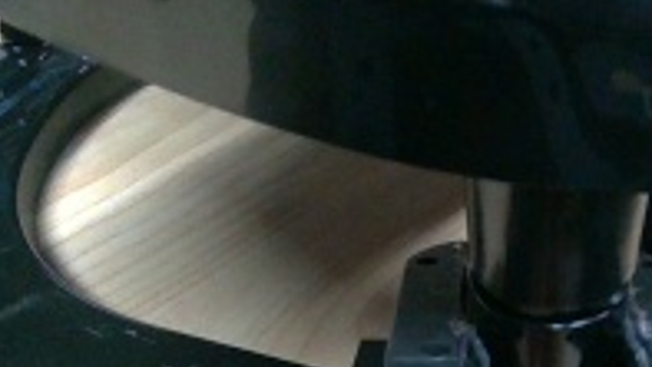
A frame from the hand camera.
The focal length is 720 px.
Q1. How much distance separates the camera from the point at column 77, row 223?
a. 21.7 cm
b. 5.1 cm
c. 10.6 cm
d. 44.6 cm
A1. a

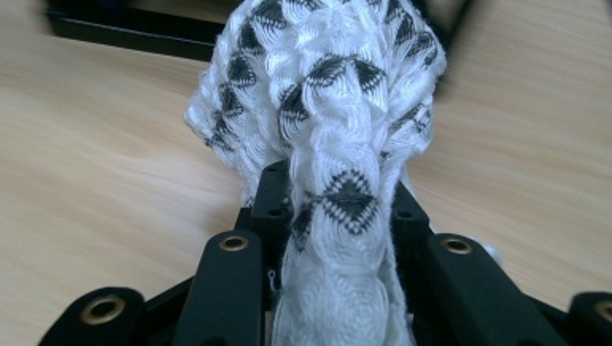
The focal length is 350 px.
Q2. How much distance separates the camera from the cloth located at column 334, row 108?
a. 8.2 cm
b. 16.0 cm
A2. a

